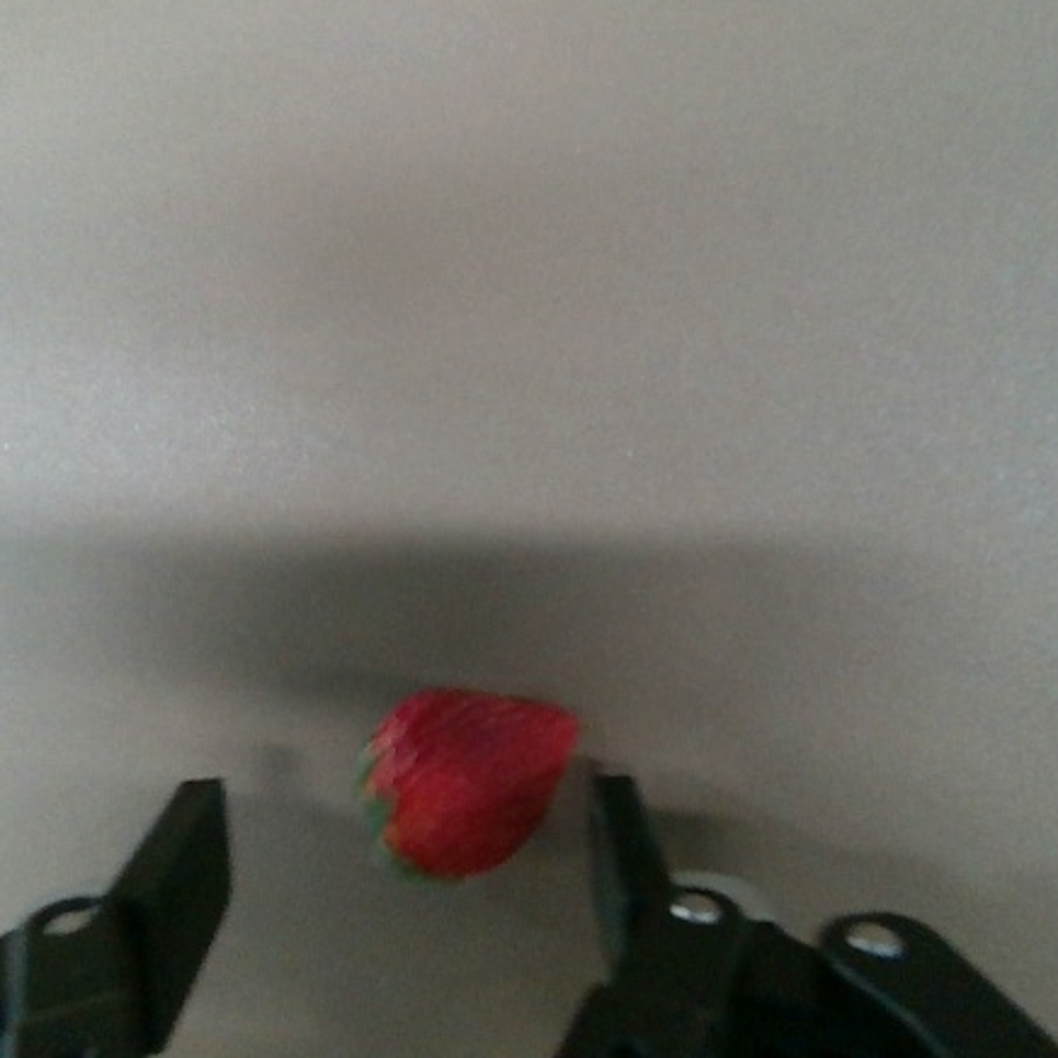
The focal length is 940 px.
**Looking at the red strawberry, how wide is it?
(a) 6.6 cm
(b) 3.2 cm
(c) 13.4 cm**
b

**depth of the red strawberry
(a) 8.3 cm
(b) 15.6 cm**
b

